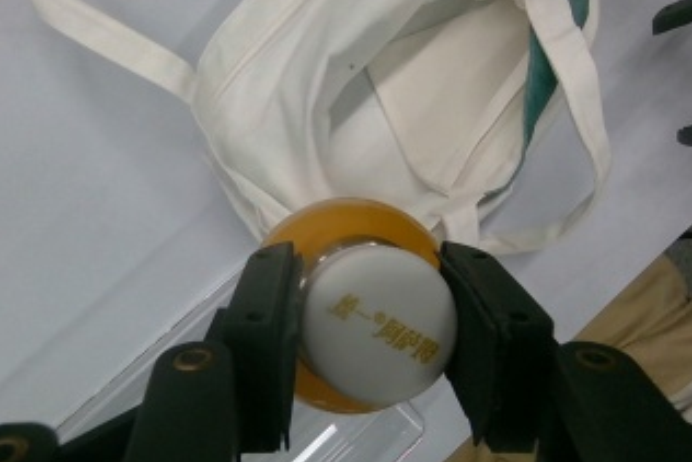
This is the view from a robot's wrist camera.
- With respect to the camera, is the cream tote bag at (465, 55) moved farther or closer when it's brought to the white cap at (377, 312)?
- closer
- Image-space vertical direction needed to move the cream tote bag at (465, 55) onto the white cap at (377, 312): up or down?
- down
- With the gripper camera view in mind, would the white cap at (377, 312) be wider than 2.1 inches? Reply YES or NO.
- NO
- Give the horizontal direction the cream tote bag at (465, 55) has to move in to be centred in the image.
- left
